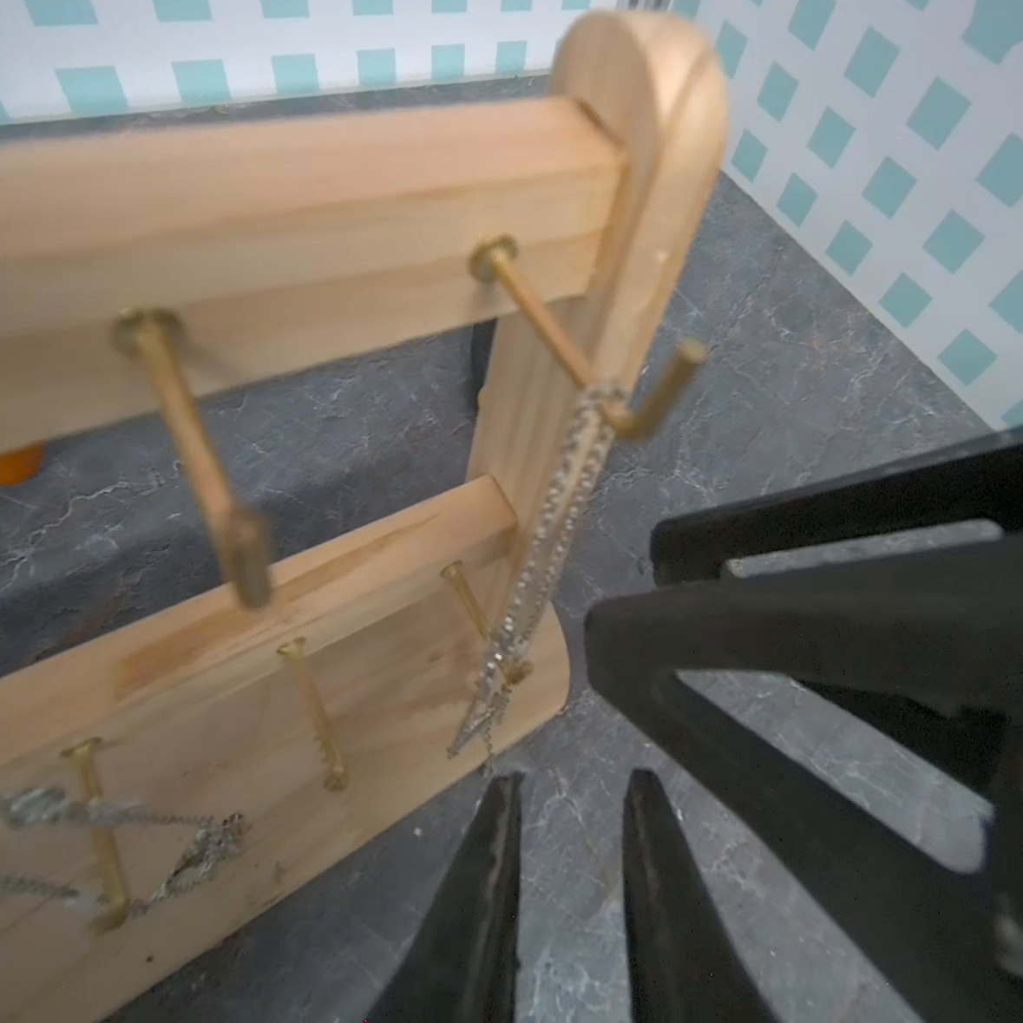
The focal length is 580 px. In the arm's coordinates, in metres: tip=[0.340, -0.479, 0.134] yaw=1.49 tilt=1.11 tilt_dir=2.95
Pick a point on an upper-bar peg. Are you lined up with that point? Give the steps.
Upper-bar peg: at (148, 326)
Going straight down, the gripper lands at: (488, 875)
Error right in the picture ≈ -0.056 m
Error up in the picture ≈ 0.030 m
Picture right, in the arm's axes = (cos(yaw), sin(yaw)) = (cos(1.49), sin(1.49)) = (0.081, 0.997)
Picture up, in the arm's axes = (-sin(yaw), cos(yaw)) = (-0.997, 0.081)
Move = error right · picture right + error up · picture up = -0.056 · (0.081, 0.997) + 0.030 · (-0.997, 0.081) = (-0.034, -0.053) m
Goal = tip + move = (0.340, -0.479) + (-0.034, -0.053) = (0.306, -0.532) m
Length of the move = √((-0.034)² + (-0.053)²) = 0.063 m
Lined up (within 0.02 m)? 0.063 ≥ 0.02, so no
